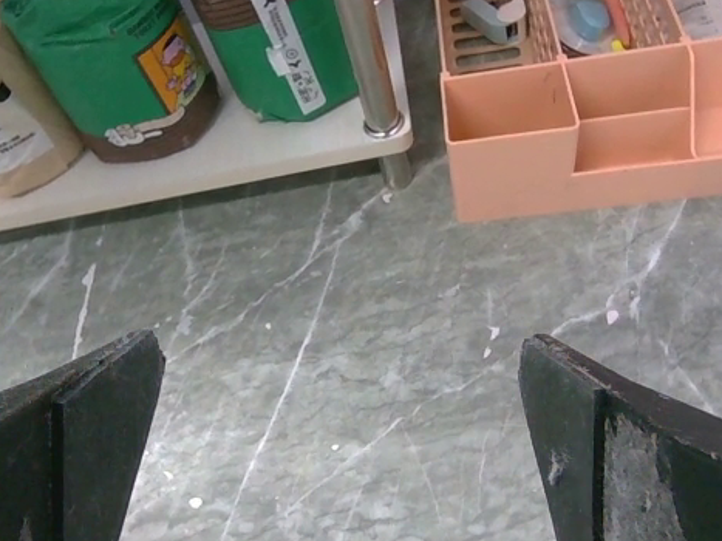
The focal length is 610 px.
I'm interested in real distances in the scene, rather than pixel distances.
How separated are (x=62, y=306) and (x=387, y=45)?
13.62 inches

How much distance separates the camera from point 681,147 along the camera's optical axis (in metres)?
0.417

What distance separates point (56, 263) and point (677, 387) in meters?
0.497

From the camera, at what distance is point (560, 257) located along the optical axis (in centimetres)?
43.3

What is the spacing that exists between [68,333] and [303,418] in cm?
21.9

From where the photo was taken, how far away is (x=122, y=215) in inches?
21.57

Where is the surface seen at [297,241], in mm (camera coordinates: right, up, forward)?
(-51, 23, 490)

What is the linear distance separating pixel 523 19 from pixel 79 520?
21.21 inches

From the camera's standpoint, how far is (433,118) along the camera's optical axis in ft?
1.740

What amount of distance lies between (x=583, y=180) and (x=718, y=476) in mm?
380

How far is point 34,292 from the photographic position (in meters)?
0.521

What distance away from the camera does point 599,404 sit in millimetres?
104

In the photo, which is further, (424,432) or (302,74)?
(302,74)

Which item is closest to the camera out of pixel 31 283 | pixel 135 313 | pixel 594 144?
pixel 594 144

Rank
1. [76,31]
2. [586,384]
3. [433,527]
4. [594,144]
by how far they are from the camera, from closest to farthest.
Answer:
1. [586,384]
2. [433,527]
3. [76,31]
4. [594,144]

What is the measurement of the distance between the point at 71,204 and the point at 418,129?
0.954 ft

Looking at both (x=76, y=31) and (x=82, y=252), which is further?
(x=82, y=252)

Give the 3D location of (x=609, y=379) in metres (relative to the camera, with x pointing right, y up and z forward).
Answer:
(0.045, -0.020, 0.110)

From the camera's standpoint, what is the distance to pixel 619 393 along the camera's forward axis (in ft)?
0.334

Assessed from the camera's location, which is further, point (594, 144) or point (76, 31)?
point (594, 144)

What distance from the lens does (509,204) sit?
0.447 meters

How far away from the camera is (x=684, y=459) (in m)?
0.078

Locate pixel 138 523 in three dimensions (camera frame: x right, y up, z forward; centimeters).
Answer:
(-14.5, -16.5, 39.4)
